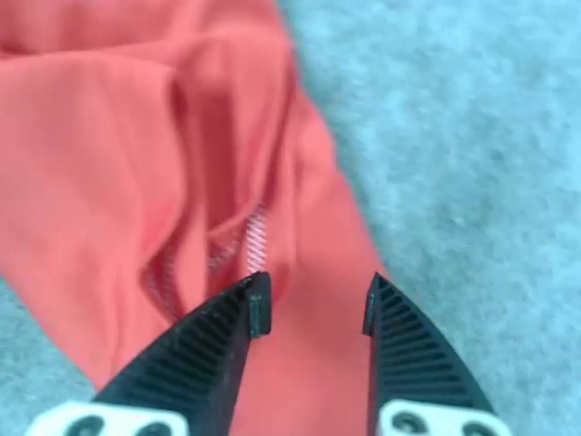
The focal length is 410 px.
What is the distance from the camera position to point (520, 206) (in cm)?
17.3

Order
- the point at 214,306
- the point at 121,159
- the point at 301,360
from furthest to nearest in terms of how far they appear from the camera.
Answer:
the point at 301,360
the point at 121,159
the point at 214,306

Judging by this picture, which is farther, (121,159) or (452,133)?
(452,133)

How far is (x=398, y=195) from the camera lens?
16.5cm

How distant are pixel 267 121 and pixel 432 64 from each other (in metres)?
0.067

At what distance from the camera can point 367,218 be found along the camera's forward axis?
0.165m

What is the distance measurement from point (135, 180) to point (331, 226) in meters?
0.069

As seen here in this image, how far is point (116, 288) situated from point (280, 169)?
7.2 centimetres

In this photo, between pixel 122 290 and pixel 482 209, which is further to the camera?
pixel 482 209

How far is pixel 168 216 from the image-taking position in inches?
5.44

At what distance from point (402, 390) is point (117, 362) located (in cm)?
11.3

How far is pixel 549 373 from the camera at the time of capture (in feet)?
0.645

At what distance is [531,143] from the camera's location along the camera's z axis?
6.59 inches

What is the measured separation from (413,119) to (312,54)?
46 millimetres

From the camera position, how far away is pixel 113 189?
13.8 cm

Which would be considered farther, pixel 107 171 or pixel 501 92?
pixel 501 92

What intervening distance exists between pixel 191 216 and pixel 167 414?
0.078 m

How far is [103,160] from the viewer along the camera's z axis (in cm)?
13.5

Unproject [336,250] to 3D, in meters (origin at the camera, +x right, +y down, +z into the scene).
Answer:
(0.014, 0.012, 0.150)

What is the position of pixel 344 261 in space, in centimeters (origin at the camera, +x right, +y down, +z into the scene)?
(1.7, 1.6, 15.2)

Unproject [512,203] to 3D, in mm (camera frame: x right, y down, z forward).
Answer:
(90, -7, 173)

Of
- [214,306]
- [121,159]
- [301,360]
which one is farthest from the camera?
[301,360]

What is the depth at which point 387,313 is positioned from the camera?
110 mm
